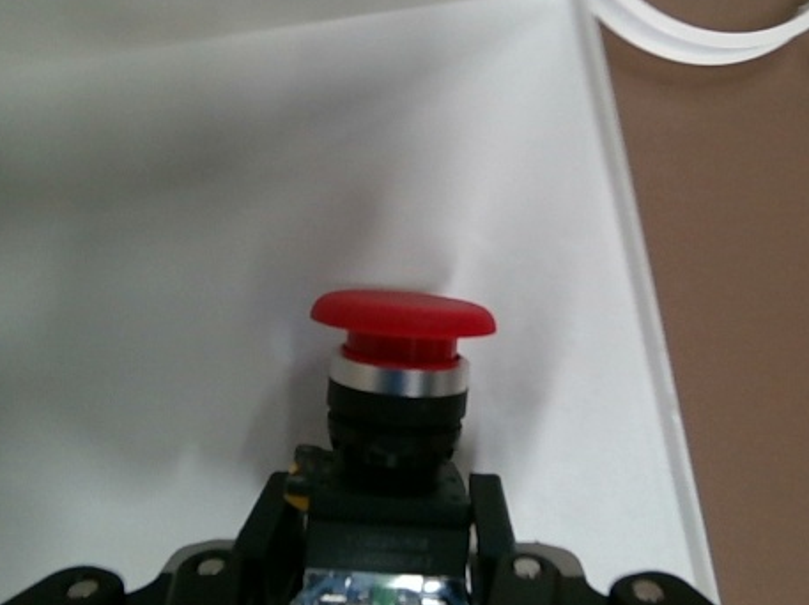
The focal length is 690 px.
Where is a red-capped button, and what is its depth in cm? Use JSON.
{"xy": [408, 329], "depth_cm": 14.4}
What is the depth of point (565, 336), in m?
0.182
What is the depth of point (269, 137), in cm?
17.4
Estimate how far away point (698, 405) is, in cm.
32.9
